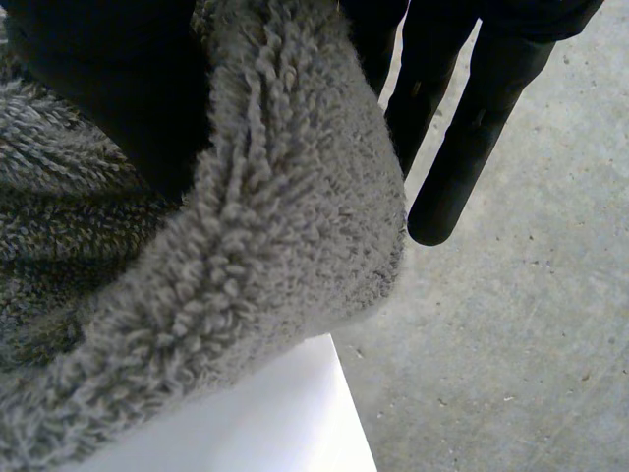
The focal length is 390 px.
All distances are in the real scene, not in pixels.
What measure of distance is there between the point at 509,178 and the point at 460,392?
333 millimetres

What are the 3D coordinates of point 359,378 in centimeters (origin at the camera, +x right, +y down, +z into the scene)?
(7.0, 21.3, 56.6)

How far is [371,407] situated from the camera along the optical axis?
1.910ft

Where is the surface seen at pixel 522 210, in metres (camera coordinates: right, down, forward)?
(0.290, -0.030, 0.529)

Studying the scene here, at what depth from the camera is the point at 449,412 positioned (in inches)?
23.78

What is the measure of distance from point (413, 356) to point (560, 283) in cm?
24.4

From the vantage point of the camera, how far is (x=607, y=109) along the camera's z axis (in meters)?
0.505

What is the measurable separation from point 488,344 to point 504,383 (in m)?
0.081

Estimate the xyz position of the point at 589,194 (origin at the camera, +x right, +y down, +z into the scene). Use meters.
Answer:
(0.388, -0.054, 0.535)

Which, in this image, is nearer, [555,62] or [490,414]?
[555,62]

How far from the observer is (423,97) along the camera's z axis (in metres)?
0.141

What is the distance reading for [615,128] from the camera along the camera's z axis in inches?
20.23

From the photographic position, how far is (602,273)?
22.59 inches

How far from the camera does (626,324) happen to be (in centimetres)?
60.5

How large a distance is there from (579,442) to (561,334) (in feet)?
0.733

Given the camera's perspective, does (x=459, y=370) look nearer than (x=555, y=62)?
No

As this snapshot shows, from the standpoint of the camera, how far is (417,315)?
55.1 cm

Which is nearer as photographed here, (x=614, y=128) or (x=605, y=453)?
(x=614, y=128)

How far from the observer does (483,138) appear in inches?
4.82

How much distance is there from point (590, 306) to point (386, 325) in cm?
32.2

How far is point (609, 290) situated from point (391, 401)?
0.372 metres
